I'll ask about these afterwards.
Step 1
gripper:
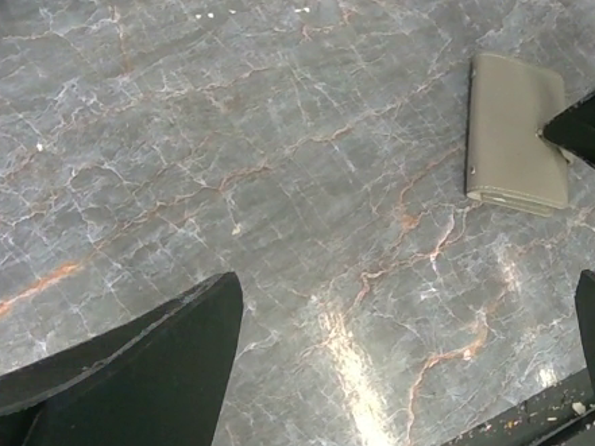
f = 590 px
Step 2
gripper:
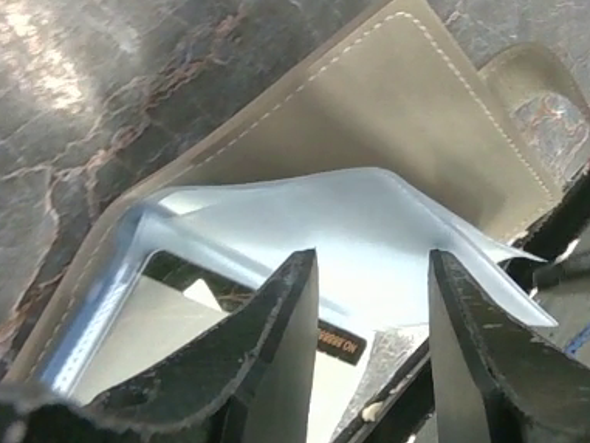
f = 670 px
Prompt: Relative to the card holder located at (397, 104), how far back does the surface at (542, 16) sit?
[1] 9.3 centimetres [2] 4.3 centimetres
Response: [1]

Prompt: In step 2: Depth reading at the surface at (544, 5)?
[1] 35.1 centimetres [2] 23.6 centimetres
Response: [2]

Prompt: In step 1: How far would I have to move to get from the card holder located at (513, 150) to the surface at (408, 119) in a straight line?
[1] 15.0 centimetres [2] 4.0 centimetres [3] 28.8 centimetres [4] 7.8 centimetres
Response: [4]

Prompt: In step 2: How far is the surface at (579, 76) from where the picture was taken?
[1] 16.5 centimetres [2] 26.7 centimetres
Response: [2]

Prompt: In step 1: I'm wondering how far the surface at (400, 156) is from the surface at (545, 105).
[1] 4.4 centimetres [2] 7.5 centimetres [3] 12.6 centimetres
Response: [3]

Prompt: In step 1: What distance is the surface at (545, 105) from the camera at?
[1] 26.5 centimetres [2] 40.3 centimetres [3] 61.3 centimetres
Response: [2]

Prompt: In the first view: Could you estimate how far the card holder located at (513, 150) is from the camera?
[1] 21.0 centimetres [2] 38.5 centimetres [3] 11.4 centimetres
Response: [2]

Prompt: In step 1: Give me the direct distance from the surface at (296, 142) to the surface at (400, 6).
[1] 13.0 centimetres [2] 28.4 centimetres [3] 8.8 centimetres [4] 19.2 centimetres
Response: [1]

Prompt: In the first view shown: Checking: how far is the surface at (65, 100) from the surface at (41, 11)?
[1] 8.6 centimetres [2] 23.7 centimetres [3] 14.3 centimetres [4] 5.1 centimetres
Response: [4]

